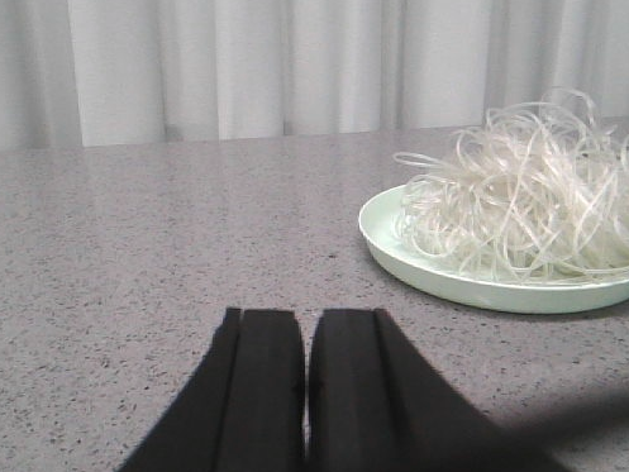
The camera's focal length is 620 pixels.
From the camera, how far is the plate at x=500, y=291?
Answer: 0.317 m
depth check: the spot at x=270, y=125 beyond the spot at x=27, y=206? True or false?
Answer: true
Roughly how much farther back than the spot at x=77, y=298 is the spot at x=31, y=34?
Answer: 0.296 m
camera to the spot at x=615, y=277 distance pls
Answer: 0.322 m
i need the depth for the spot at x=110, y=124
Answer: 0.682 m
Estimate depth: the spot at x=425, y=191.
Answer: 0.404 m
What's the 3D distance the plate at x=500, y=291 to the spot at x=615, y=277?
Answer: 0.061 m
Calculate the distance from the spot at x=110, y=124 to the spot at x=425, y=191.
Answer: 0.419 m
